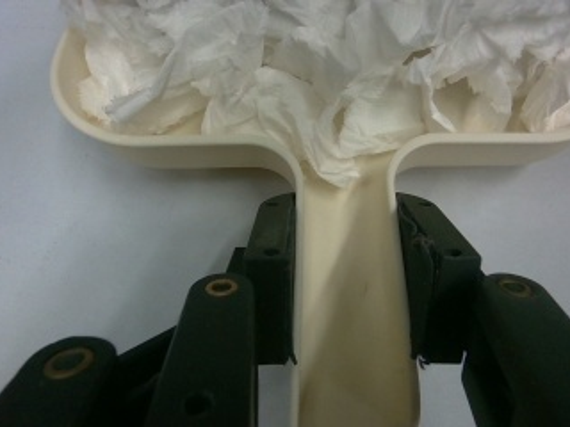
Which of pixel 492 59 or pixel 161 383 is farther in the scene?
pixel 492 59

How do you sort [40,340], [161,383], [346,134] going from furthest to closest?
[40,340]
[346,134]
[161,383]

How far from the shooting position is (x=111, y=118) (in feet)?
0.34

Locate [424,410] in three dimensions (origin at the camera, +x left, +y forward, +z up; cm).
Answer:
(-4.0, 10.7, -5.6)

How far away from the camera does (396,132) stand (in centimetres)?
10.1

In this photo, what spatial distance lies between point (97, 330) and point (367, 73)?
11.2 cm

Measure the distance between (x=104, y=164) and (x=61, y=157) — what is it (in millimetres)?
16

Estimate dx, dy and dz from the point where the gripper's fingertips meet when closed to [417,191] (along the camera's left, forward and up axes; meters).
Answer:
(-0.027, 0.012, 0.015)

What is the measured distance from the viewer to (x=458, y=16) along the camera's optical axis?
99mm

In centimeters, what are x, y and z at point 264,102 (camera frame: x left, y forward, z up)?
(0.5, 10.3, 2.9)

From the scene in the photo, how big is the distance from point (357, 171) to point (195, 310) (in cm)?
5.7

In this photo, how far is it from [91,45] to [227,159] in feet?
0.18

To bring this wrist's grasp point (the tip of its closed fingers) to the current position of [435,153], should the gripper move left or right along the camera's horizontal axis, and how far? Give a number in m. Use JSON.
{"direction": "right", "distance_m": 0.023}

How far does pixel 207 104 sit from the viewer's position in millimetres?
110

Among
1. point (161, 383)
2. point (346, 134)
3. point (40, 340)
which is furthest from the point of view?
point (40, 340)

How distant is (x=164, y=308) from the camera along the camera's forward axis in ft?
0.41

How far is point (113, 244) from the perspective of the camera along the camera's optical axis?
0.438 ft

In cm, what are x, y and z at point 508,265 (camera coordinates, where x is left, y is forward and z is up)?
(-7.5, 12.5, -1.8)

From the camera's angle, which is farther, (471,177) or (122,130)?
(471,177)

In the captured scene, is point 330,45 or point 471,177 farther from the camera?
point 471,177

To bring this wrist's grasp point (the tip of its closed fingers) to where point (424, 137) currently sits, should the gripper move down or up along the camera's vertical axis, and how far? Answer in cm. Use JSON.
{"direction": "up", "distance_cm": 2.6}

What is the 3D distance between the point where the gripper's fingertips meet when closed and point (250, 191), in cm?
3.8

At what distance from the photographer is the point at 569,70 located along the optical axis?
9.7cm

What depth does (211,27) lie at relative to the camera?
105mm

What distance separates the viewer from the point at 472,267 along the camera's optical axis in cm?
6.9

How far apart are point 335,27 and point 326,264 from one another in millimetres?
62

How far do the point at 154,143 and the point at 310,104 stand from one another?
0.04m
